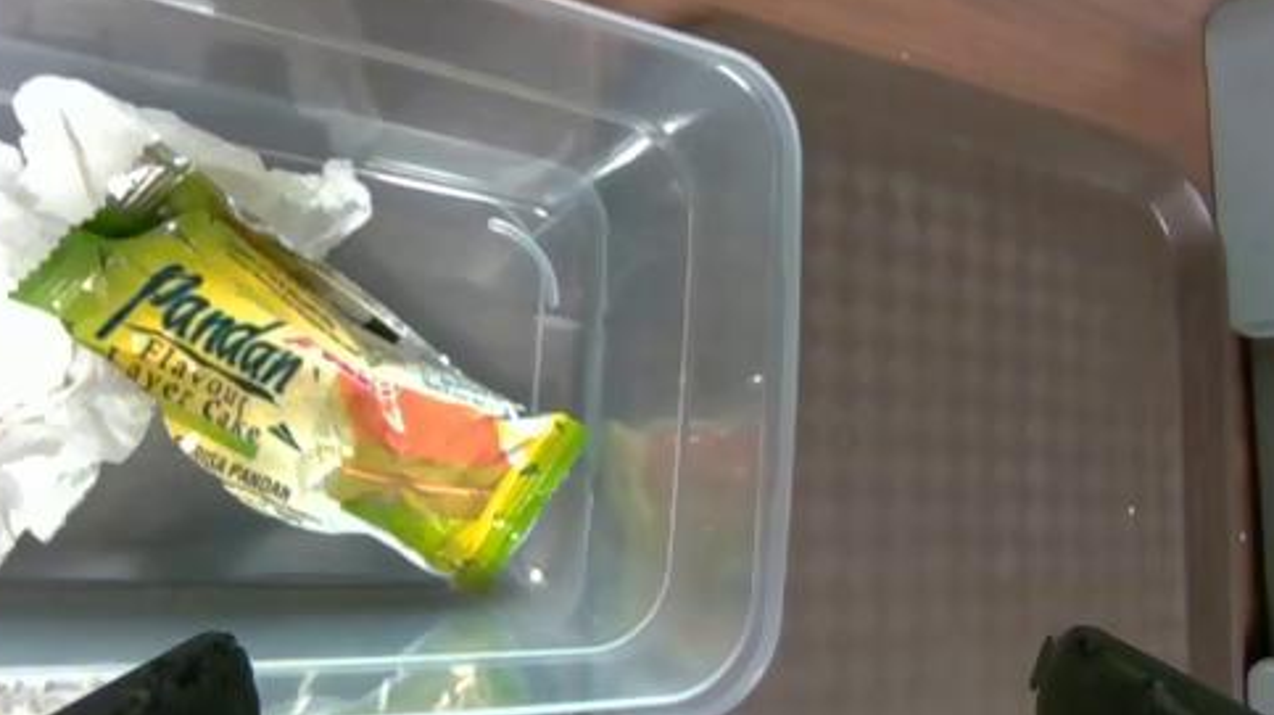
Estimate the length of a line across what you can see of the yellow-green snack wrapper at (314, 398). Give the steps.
Physical size ≈ 12.7 cm
Edge pixels: (69, 235), (524, 538)
Apparent size = √((524 − 69)² + (538 − 235)²) = 547 px
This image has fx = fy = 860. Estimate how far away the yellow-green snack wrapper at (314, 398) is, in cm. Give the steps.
Distance from the camera = focal length × physical size / apparent size = 860 × 12.7 / 547 = 20.0 cm
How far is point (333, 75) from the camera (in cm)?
19.1
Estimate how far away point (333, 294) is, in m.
0.199
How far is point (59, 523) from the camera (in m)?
0.181
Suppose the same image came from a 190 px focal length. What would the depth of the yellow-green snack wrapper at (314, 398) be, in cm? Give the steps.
Distance from the camera = focal length × physical size / apparent size = 190 × 12.7 / 547 = 4.4 cm
